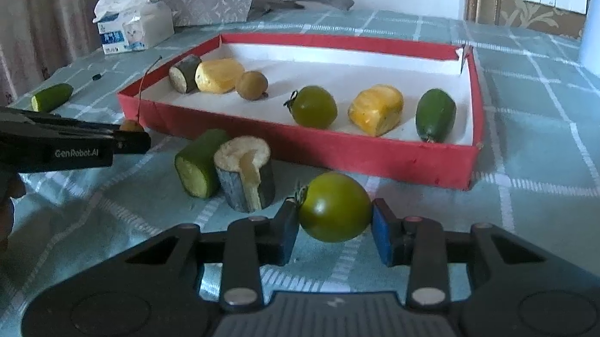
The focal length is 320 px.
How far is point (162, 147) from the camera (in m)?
0.246
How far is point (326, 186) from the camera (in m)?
0.126
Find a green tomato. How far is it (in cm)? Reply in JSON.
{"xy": [334, 206], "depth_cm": 12.1}
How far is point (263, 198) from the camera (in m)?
0.186
